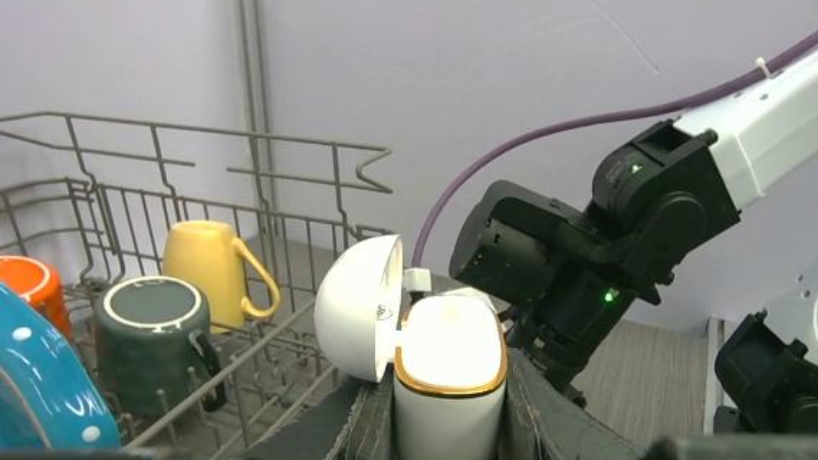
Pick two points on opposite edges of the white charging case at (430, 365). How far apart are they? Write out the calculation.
Physical span ≈ 5.2 cm
Edge pixels: (351, 247), (493, 458)
Apparent span = √((493 − 351)² + (458 − 247)²) = 254 px
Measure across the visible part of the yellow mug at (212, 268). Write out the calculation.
Physical span ≈ 11.8 cm
Edge pixels: (175, 224), (254, 317)
Apparent span = √((254 − 175)² + (317 − 224)²) = 122 px
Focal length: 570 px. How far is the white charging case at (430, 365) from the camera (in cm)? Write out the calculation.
Depth = focal length × physical span ÷ apparent span = 570 × 5.2 ÷ 254 = 11.7 cm
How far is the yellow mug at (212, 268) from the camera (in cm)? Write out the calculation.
Depth = focal length × physical span ÷ apparent span = 570 × 11.8 ÷ 122 = 55.1 cm
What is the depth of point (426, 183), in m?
0.83
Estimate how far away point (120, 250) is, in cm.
67.5
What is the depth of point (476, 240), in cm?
34.2
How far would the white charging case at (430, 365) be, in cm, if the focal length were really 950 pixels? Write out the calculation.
Depth = focal length × physical span ÷ apparent span = 950 × 5.2 ÷ 254 = 19.4 cm
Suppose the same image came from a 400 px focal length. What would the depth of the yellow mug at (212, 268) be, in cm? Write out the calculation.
Depth = focal length × physical span ÷ apparent span = 400 × 11.8 ÷ 122 = 38.7 cm
